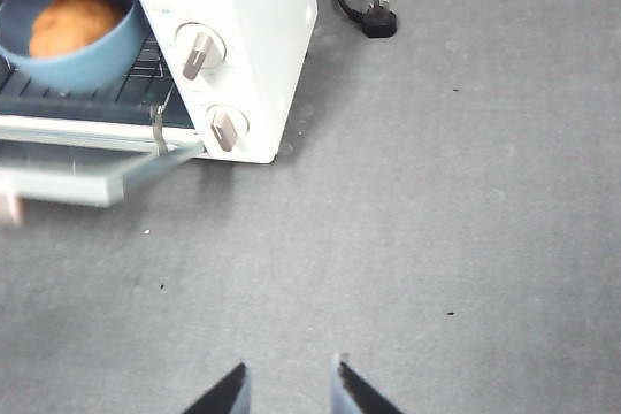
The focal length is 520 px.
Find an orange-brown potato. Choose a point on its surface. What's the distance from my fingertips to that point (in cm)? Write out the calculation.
Where the fingertips would meet: at (296, 374), depth: about 13.4 cm
Orange-brown potato: at (70, 25), depth: about 40.7 cm
Ahead = object depth - fingertip depth = 40.7 - 13.4 = 27.3 cm
Right of the fingertips: about -17.6 cm
Down from the fingertips: about -22.0 cm
Total distance = sqrt(ahead^2 + right^2 + down^2) = sqrt(27.3^2 + (-17.6)^2 + (-22.0)^2) = 39.2 cm
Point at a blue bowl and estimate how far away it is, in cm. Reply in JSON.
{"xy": [93, 59], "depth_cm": 40.4}
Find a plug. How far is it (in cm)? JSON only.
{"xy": [370, 17], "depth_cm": 56.7}
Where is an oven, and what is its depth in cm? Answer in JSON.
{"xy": [266, 47], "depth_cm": 40.2}
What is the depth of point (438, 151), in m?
0.49
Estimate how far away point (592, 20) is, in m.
0.54
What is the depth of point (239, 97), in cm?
40.1
